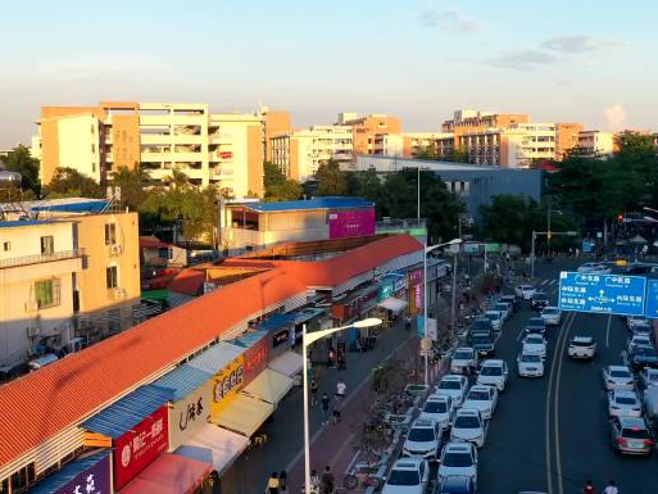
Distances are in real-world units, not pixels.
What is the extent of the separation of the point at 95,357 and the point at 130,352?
5.09 feet

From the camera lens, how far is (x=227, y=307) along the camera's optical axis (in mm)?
30640

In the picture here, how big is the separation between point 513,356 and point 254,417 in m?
19.4

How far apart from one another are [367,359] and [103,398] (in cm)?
2348

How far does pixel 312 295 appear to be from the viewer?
3988 cm

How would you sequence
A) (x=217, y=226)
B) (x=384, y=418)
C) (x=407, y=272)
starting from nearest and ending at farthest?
(x=384, y=418), (x=407, y=272), (x=217, y=226)

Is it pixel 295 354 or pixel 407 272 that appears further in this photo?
pixel 407 272

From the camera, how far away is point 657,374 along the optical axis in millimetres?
36889

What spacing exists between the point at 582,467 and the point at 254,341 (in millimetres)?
11802

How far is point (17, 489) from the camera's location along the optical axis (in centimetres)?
1701

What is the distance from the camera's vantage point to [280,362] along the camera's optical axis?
34796mm

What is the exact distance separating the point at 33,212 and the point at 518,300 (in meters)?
35.8

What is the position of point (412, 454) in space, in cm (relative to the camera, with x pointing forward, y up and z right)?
(2699, -650, 261)

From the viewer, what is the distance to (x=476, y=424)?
2876cm

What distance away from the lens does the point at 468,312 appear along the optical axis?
5704 centimetres

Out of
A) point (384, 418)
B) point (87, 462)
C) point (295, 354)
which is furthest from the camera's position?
point (295, 354)

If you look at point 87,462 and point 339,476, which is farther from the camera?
point 339,476

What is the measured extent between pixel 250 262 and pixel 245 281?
8413mm

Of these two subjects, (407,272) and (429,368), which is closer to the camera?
(429,368)

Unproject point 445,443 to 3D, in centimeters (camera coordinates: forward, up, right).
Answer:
(2924, -666, 396)

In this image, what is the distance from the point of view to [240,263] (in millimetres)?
42304

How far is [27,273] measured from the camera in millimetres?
32830

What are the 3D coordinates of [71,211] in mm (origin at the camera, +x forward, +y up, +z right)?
(44065, 1804, -12944)
